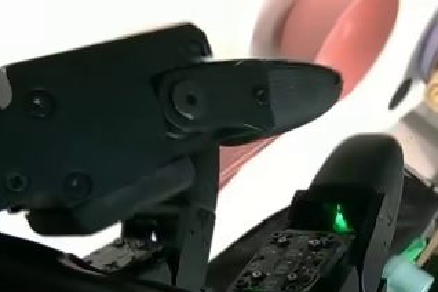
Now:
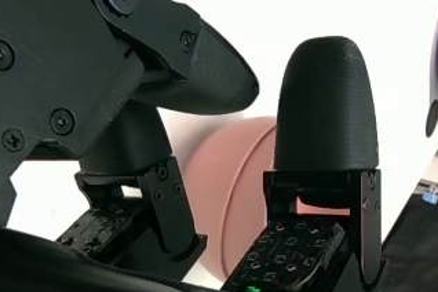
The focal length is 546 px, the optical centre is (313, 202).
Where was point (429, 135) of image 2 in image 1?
[391, 109]
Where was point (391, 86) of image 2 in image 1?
hidden
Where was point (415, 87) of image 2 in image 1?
[395, 60]
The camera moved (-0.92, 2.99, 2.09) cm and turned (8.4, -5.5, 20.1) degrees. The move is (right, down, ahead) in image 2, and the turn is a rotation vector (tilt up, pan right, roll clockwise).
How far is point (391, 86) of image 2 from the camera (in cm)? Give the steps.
In image 1: hidden, so can't triangulate
Depth: about 65.1 cm
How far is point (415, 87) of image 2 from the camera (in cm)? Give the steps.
In image 1: (395, 60)
Lens distortion: small
Without the rotation = (395, 60) rotated by (-8.4, 5.5, -20.1) degrees = (406, 112)
Disparity in y = 112 - 87 = 25 px
Pixels from centre = 112 - 202 = -90 px
Depth = (focal length * move down - pixels from centre * move ahead) / disparity = (546 * 2.99 - (-90) * 2.09) / 25 = (1632.54 - (-188.1)) / 25 = 1820.64 / 25 = 72.8 cm
